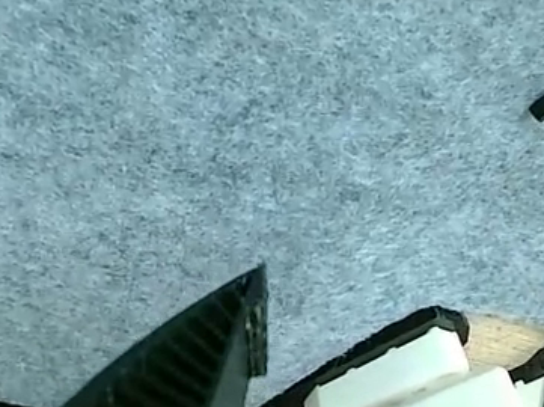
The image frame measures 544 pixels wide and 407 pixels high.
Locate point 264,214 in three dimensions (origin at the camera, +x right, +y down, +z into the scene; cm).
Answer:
(-0.2, 0.3, 18.6)

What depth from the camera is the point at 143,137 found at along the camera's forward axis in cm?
17.0

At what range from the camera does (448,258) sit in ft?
0.663

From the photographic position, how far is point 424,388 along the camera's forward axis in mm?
209

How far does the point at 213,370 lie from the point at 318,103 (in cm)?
8.2

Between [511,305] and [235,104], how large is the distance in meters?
0.116

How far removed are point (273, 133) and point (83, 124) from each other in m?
0.046

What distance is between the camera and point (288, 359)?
21.8 centimetres

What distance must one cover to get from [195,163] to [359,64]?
0.049 metres

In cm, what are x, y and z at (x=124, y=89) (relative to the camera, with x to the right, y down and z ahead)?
(-3.5, -2.7, 16.2)

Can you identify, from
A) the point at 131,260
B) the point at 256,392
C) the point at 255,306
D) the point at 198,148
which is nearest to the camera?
the point at 255,306

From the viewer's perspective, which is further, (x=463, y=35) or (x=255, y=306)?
(x=463, y=35)

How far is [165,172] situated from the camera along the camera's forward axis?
6.96 inches

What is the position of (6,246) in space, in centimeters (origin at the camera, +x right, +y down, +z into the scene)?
(-7.1, 1.2, 18.8)

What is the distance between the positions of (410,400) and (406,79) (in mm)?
103

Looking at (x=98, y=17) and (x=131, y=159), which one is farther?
(x=131, y=159)

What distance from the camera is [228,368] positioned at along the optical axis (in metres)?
0.107

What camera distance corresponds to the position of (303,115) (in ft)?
0.554

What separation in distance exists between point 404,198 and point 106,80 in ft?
0.275

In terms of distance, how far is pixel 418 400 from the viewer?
21.0cm

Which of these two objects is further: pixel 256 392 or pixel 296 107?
pixel 256 392

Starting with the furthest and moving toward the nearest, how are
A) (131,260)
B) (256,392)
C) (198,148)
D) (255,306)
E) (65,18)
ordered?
1. (256,392)
2. (131,260)
3. (198,148)
4. (65,18)
5. (255,306)

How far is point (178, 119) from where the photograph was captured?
168mm
